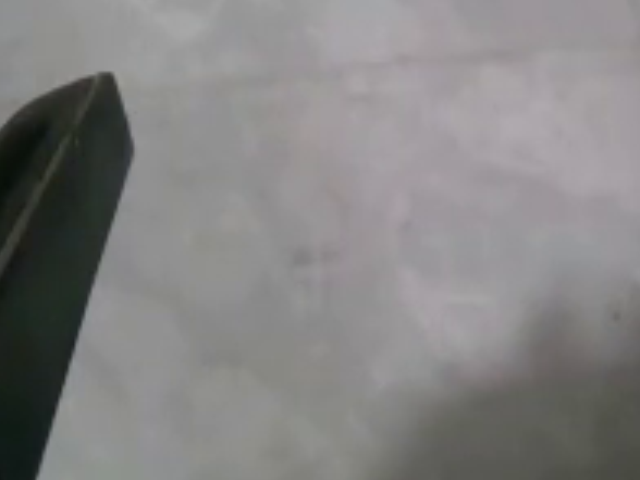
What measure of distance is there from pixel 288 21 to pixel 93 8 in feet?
0.46

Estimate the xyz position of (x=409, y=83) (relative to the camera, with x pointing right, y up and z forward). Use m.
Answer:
(0.065, 0.113, 0.756)

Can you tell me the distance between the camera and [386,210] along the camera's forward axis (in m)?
0.74

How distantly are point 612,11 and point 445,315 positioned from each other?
0.25 m

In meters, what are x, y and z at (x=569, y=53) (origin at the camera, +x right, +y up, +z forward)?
(0.181, 0.135, 0.750)

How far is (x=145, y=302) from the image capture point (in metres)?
0.75

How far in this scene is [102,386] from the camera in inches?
29.31

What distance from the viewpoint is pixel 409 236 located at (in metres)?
0.74

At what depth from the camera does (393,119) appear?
75.3cm

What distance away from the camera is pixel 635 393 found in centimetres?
71.5

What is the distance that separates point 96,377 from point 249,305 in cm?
11.2

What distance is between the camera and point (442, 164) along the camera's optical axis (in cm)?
74.5

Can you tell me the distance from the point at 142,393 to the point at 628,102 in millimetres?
393

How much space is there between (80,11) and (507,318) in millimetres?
376

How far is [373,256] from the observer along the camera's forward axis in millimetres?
741

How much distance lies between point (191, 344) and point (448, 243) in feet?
0.62

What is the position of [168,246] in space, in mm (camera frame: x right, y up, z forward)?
(-102, -3, 754)

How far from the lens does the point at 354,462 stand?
72.3cm
